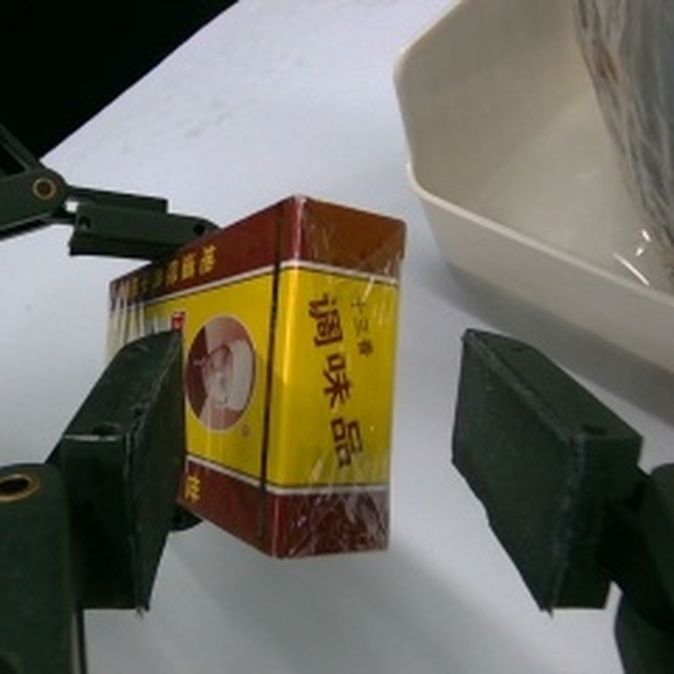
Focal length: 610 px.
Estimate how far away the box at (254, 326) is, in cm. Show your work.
True size ~ 5.8 cm
Endpoints: (242, 541), (261, 207)
Apparent size = sqrt((261 - 242)**2 + (541 - 207)**2) = 335 px
Depth = focal length * true size / apparent size = 610 * 5.8 / 335 = 10.6 cm
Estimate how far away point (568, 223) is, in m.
0.260
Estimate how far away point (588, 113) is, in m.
0.289
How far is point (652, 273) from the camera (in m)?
0.230
